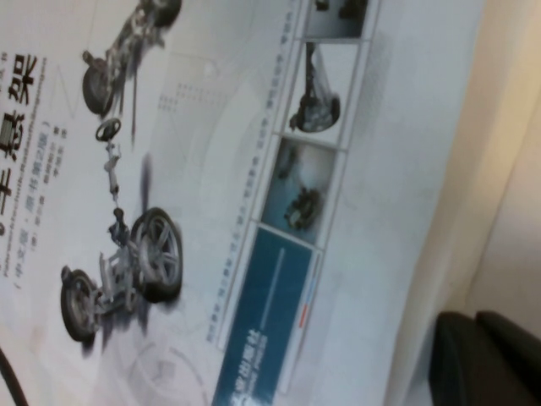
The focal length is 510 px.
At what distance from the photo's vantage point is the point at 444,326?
0.361 ft

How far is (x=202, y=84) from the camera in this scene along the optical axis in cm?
17.7

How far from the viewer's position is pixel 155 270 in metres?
0.195

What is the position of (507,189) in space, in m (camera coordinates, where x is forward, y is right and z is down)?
(0.121, 0.056, -0.006)

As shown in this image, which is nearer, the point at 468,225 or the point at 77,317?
the point at 468,225

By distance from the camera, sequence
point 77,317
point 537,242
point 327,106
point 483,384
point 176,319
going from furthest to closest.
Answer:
1. point 77,317
2. point 176,319
3. point 327,106
4. point 537,242
5. point 483,384

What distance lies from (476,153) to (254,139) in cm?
7.4

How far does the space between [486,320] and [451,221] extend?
0.024m

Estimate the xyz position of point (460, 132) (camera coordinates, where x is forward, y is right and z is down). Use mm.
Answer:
(119, 44, -19)

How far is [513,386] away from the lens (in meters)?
0.083

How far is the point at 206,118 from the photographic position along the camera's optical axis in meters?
0.182

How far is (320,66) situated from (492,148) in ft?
0.169

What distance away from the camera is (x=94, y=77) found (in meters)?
0.219

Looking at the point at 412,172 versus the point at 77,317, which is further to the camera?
the point at 77,317

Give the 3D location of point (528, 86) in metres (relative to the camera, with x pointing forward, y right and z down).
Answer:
(0.119, 0.060, -0.029)

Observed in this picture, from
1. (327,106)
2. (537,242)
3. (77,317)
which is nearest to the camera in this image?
(537,242)

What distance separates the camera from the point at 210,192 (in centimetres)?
18.2

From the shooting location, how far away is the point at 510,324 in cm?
10.8

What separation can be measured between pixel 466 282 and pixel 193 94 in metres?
0.111

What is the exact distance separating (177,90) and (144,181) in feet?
0.121

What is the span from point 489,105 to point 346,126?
39 mm

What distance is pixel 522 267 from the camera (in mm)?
118

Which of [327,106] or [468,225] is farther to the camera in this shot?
[327,106]
